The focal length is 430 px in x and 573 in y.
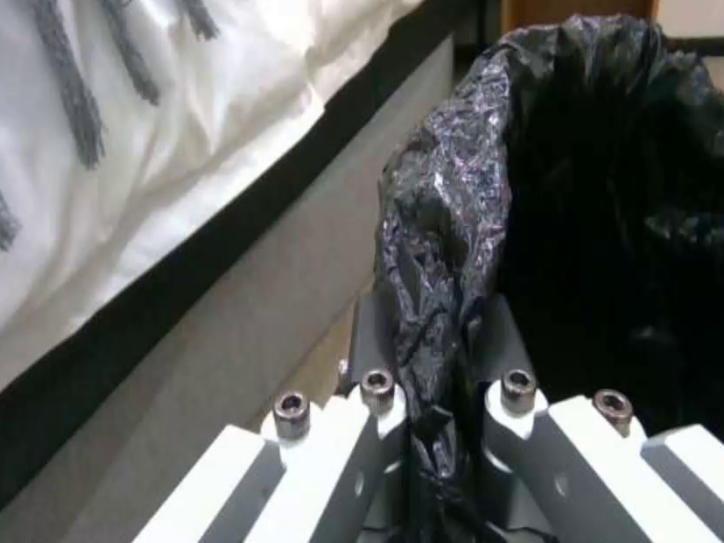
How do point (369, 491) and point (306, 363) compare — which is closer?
point (369, 491)

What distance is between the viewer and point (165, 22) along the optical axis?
295 millimetres

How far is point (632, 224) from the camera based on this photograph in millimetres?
183

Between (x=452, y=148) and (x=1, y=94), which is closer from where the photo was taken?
(x=452, y=148)

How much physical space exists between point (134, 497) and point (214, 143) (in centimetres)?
28.5

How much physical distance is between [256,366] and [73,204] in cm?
31.7

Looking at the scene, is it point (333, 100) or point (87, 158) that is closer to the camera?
point (87, 158)

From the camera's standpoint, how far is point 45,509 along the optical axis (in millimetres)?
368

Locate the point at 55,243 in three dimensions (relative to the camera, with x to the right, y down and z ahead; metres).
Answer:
(-0.173, -0.012, 0.252)

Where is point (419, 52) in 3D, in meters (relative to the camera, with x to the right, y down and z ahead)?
(0.120, -0.339, 0.881)

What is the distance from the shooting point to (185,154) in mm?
328

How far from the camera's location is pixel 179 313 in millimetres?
414

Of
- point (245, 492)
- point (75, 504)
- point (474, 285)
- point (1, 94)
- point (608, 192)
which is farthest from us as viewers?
point (75, 504)

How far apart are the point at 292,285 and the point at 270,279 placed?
0.147 ft

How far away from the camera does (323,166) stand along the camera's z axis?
60.5cm

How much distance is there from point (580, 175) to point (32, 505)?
0.44 m

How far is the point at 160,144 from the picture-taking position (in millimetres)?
308

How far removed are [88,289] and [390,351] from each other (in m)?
0.28

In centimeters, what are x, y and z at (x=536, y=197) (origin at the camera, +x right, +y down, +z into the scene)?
(7.2, -2.3, 17.4)

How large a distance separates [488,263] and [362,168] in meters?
0.59

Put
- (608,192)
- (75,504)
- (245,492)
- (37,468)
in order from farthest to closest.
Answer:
(75,504) → (37,468) → (608,192) → (245,492)

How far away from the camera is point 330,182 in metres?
0.62

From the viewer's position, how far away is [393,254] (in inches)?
4.42
